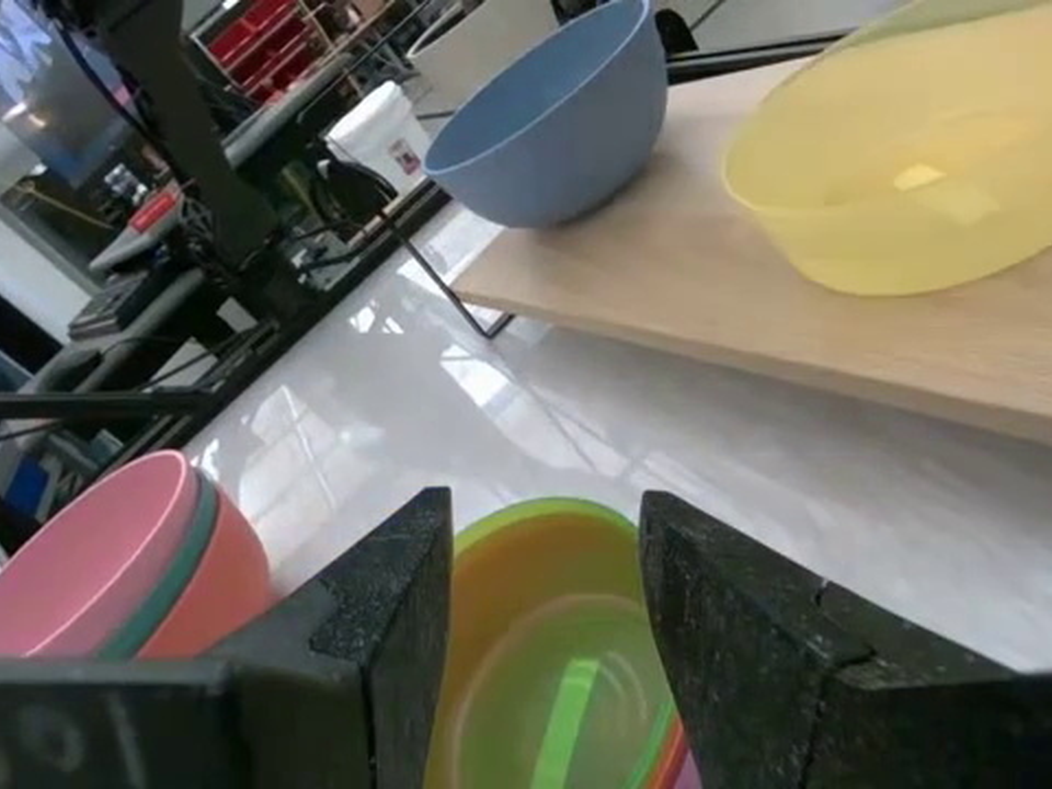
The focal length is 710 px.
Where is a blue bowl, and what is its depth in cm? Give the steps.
Position in the image: (544, 143)
Edges: (469, 206), (661, 46)
Size in pixels = sqrt((661 - 469)^2 + (206 - 46)^2) = 250 px
Real size: about 12.5 cm
Distance = focal length * real size / size in pixels = 710 * 12.5 / 250 = 35.5 cm
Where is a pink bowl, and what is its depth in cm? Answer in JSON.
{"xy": [71, 584], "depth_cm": 40.2}
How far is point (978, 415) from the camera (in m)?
0.186
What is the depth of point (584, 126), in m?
0.344
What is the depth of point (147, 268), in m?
1.125
